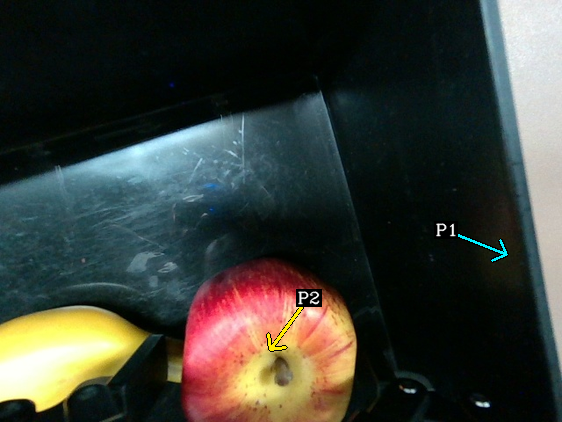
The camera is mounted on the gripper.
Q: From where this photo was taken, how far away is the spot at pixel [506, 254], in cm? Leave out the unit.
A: 8.9
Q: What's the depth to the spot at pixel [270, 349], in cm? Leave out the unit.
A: 11.4
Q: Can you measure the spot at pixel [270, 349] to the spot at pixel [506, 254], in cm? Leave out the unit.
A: 7.6
